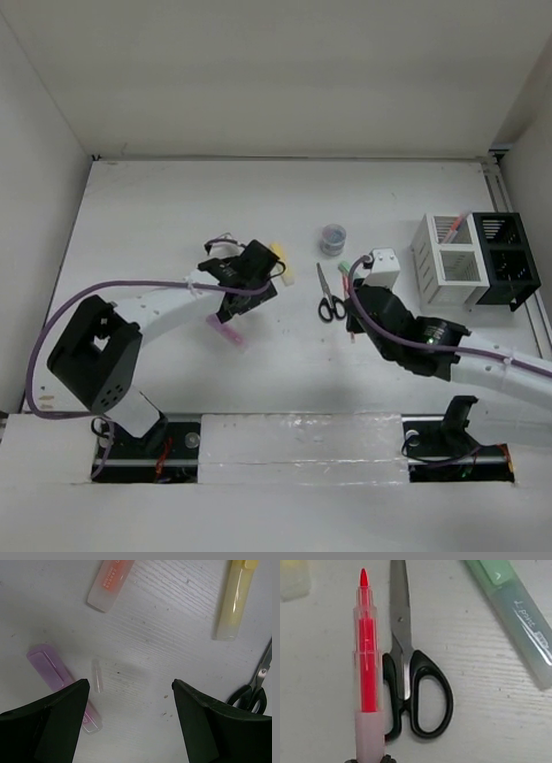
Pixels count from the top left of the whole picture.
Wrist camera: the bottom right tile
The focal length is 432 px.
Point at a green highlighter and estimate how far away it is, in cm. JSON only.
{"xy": [518, 608], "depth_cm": 28.1}
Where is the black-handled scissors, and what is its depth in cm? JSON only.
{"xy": [409, 672], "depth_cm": 29.2}
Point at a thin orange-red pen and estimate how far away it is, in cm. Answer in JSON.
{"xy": [366, 652], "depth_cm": 14.7}
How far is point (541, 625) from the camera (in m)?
0.278
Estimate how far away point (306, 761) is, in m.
0.300
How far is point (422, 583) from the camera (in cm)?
30.9
